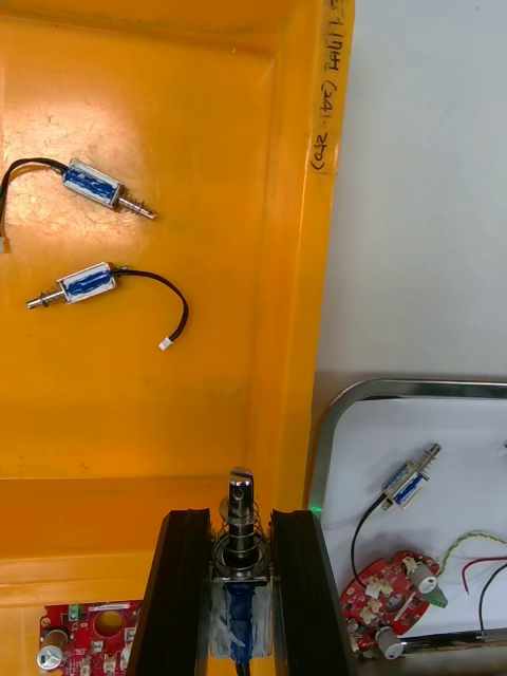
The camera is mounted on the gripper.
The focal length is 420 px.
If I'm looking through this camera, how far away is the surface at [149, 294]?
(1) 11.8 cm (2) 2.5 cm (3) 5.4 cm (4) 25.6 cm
4
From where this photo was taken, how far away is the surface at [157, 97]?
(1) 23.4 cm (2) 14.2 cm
1
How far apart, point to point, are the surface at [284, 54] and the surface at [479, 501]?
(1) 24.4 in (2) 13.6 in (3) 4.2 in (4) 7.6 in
2
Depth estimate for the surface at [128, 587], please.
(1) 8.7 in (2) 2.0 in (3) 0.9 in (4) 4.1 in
1
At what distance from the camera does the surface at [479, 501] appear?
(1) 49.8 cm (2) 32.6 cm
2
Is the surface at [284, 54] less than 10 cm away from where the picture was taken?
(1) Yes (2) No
2
